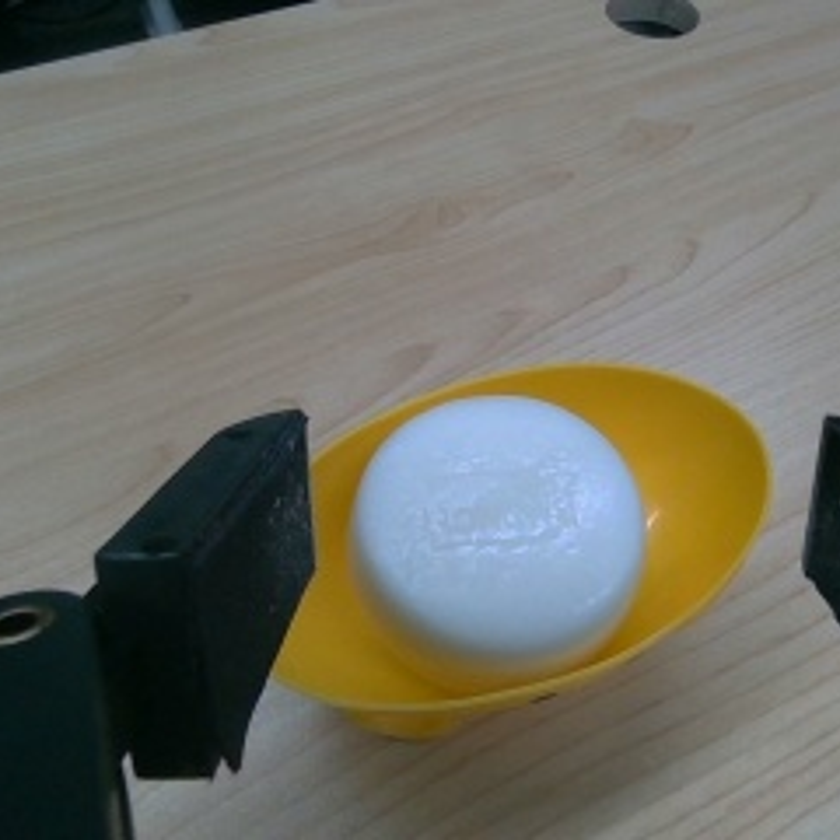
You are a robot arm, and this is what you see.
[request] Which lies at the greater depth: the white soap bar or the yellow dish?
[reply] Probably the yellow dish.
